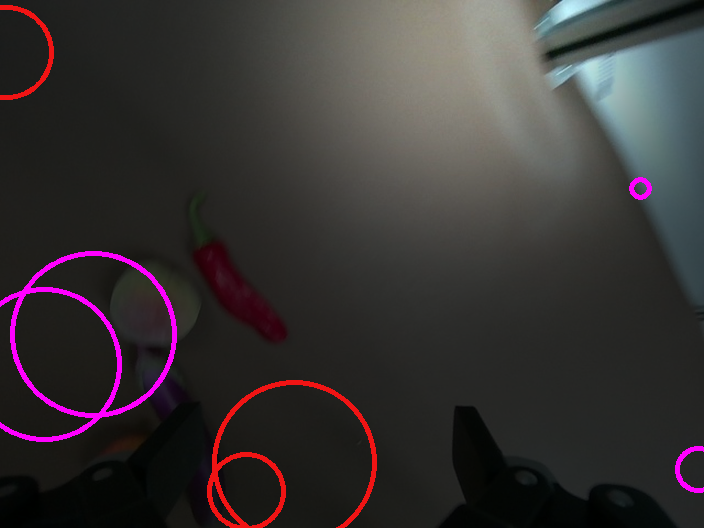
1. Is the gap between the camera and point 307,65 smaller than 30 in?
yes
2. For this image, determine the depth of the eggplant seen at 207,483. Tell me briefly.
Maybe 18 in.
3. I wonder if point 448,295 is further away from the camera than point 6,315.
yes
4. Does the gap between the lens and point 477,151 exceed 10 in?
yes
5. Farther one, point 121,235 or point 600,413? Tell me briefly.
Point 600,413 lies farther out.
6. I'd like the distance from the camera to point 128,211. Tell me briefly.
Close to 16 in.
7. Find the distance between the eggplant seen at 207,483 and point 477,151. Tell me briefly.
About 19 in apart.
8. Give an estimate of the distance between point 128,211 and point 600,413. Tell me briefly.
Straight line: 27 in.
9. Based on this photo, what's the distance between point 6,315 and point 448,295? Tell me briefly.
~18 in
